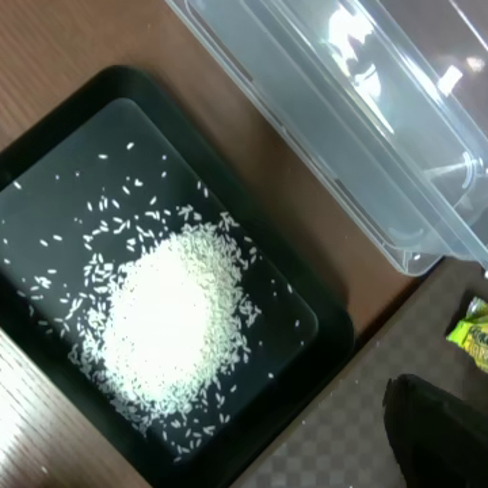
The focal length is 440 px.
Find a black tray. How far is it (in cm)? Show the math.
Position in the image: (19, 204)
Edge pixels: (16, 140), (285, 424)
Span in the image = sqrt((285 - 16)**2 + (424 - 140)**2) = 391 px
Actual span ~ 29.0 cm
Distance = focal length * actual span / span in the image = 440 * 29.0 / 391 = 32.6 cm
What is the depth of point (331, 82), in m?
0.266
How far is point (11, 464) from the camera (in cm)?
32.4
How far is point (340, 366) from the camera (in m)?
0.348
